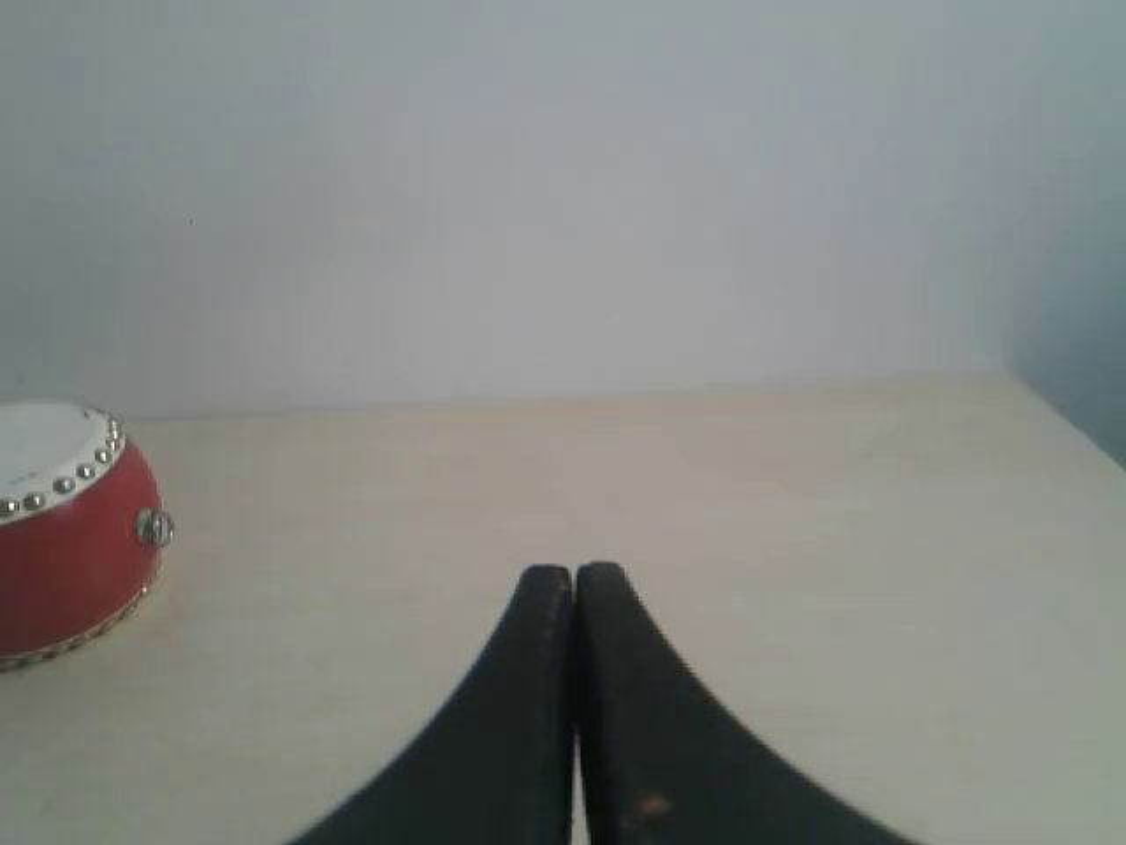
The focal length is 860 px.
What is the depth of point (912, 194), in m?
0.602
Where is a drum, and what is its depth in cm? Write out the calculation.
Position in the image: (71, 537)
Endpoints: (87, 407), (87, 641)
Span in pixels = 641 - 407 = 234 px
Actual span ≈ 12.8 cm
Depth = focal length · actual span / span in pixels = 860 · 12.8 / 234 = 47.0 cm
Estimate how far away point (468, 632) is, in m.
0.462
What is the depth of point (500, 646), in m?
0.093
